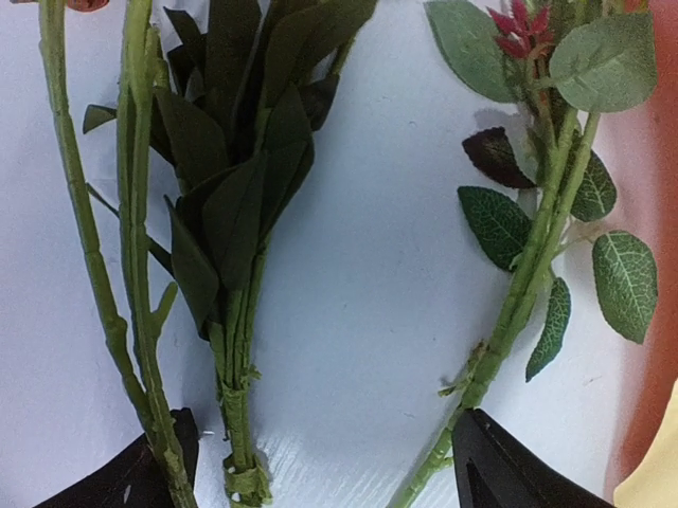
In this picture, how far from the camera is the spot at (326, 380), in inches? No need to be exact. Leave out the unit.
4

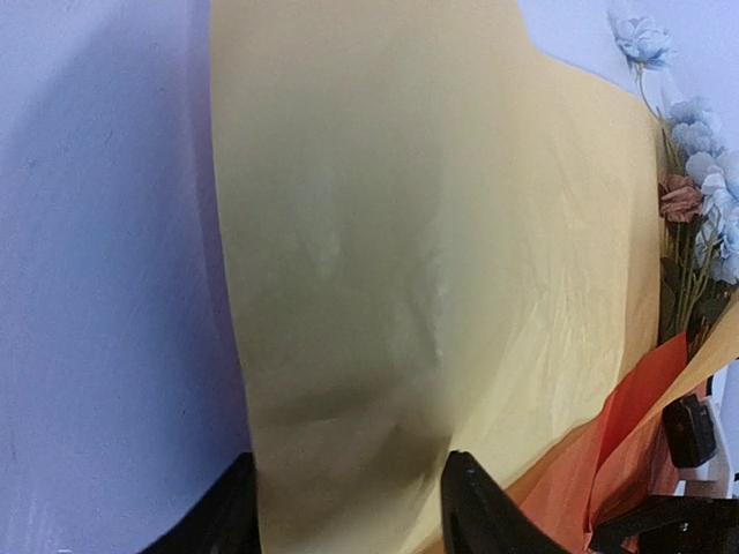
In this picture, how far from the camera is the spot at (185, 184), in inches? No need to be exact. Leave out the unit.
4

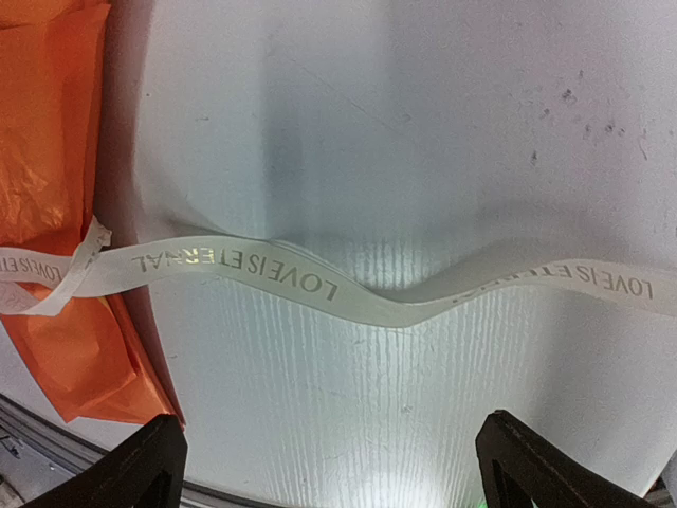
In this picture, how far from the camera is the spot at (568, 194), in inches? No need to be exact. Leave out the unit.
5

